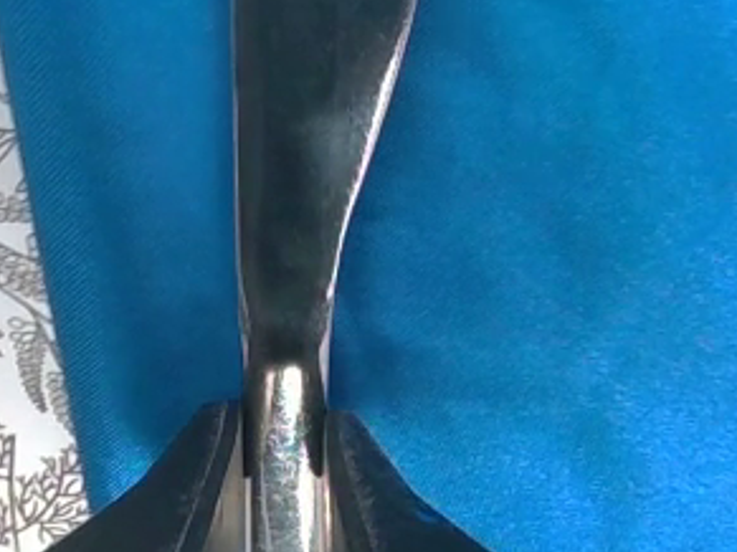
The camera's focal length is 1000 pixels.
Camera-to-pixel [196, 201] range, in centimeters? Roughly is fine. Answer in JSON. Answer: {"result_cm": 14}
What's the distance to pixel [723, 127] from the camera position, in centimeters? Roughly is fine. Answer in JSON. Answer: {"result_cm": 13}
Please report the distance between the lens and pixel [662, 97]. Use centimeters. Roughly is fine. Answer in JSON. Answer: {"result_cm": 13}
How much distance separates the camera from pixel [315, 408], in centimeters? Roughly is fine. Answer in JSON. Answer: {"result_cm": 15}
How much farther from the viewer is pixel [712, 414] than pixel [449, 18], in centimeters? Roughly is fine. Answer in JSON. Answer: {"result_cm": 3}
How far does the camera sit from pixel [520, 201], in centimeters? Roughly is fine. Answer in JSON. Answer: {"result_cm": 14}
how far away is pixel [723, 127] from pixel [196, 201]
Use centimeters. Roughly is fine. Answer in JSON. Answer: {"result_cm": 7}
